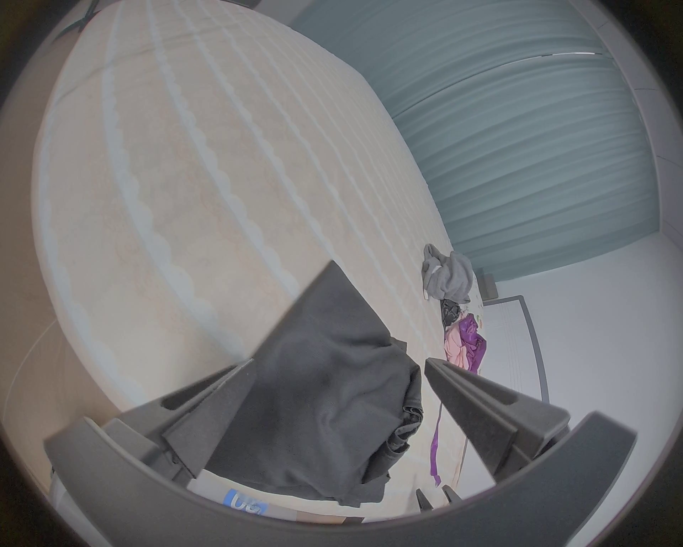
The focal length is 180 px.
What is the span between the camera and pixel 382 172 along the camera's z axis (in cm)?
45.1

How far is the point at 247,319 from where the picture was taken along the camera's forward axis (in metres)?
0.138

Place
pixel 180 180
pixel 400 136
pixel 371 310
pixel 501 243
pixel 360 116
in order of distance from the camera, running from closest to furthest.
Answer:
pixel 180 180
pixel 371 310
pixel 360 116
pixel 400 136
pixel 501 243

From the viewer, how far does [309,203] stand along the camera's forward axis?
223 millimetres

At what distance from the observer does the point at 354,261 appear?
0.861 feet

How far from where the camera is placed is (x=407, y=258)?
0.420m

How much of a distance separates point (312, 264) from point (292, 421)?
155mm

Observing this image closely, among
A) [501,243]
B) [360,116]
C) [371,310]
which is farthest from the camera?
[501,243]

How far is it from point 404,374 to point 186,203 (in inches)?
13.90

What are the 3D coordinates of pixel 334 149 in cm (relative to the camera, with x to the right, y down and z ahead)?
(-1.2, -22.7, 29.8)

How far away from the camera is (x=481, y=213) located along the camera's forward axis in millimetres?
1231

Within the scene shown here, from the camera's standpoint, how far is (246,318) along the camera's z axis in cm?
13.8

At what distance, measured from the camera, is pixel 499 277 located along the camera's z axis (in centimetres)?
140.5

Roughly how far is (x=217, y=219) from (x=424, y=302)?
0.469 metres

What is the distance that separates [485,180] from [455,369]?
5.423 feet

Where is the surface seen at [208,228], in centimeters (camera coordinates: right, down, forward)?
(-10.8, -3.6, 12.8)

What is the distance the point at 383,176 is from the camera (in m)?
0.448

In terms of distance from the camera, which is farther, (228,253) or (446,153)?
(446,153)

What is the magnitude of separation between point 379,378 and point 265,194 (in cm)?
25.8

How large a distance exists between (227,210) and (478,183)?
1.658m

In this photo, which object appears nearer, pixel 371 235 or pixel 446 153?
pixel 371 235

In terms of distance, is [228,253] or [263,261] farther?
[263,261]

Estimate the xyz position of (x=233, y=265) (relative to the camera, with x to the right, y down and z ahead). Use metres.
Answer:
(-0.089, -0.006, 0.140)
